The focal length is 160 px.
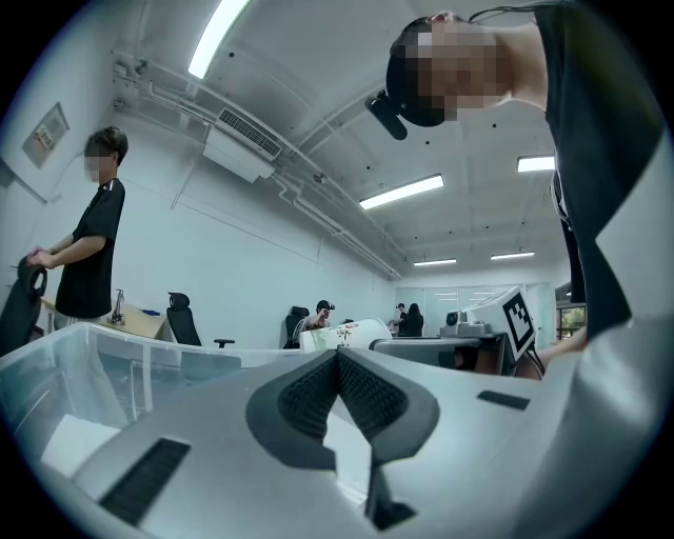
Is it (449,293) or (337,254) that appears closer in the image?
(337,254)

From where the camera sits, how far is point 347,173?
8.978ft

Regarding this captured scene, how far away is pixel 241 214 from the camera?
2.162 metres

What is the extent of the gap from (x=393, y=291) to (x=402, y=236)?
209.7cm

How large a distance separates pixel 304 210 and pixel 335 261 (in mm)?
1485

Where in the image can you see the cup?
(342, 336)

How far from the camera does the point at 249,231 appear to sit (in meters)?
2.258

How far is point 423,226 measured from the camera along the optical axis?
13.503ft

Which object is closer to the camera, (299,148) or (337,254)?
(299,148)

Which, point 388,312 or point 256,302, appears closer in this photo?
point 256,302

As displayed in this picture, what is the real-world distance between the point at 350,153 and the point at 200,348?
296.4 centimetres

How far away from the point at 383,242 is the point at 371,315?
2263mm

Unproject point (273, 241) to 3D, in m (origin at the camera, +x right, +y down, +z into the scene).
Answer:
(-1.087, -0.475, 2.575)

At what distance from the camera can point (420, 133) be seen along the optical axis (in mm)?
1707

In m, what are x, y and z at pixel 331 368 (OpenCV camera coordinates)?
(-0.004, 0.065, 0.094)

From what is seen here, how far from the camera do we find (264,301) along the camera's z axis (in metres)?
2.386

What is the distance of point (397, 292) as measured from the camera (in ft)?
18.677

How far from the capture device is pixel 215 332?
1.760m
